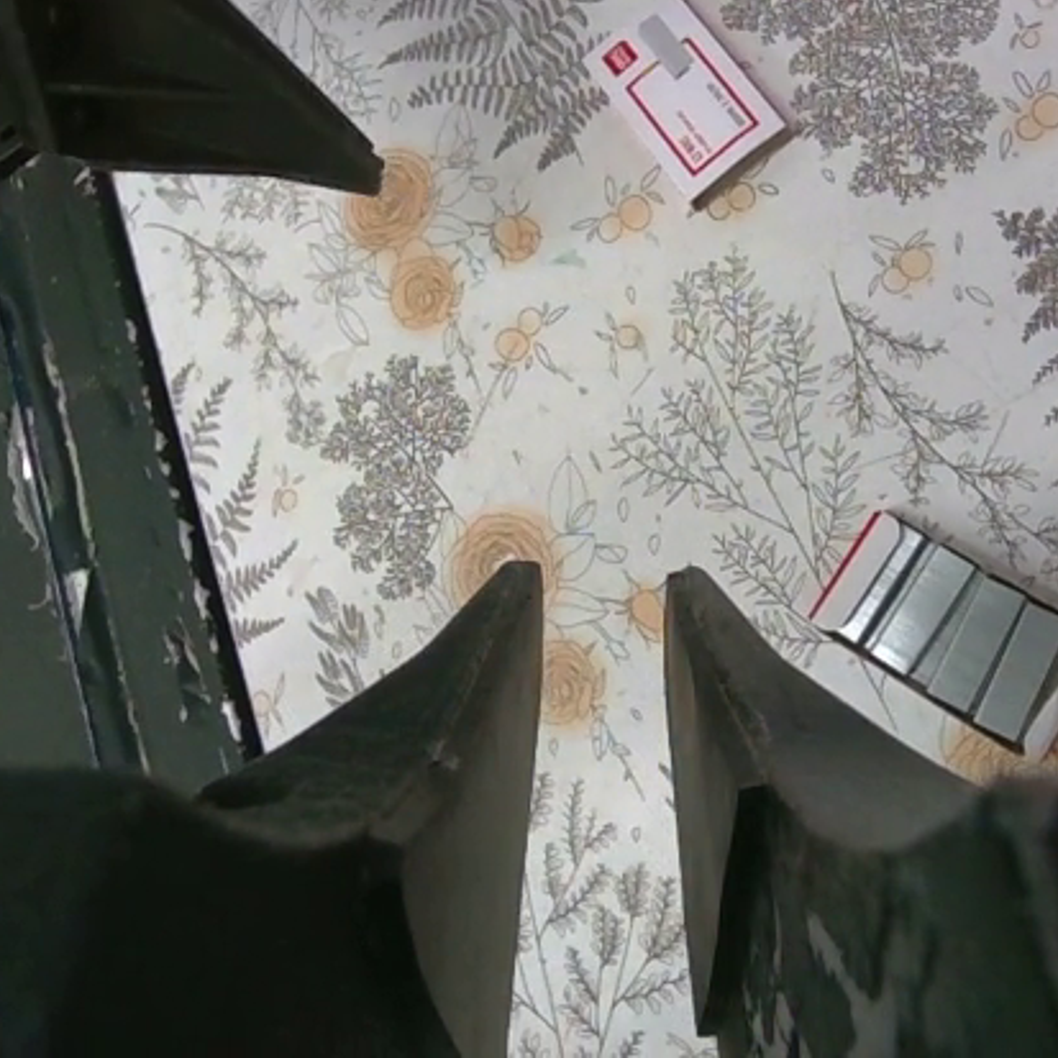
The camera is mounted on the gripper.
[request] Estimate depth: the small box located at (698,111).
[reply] about 36.0cm
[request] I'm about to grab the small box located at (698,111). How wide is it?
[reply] about 3.8cm
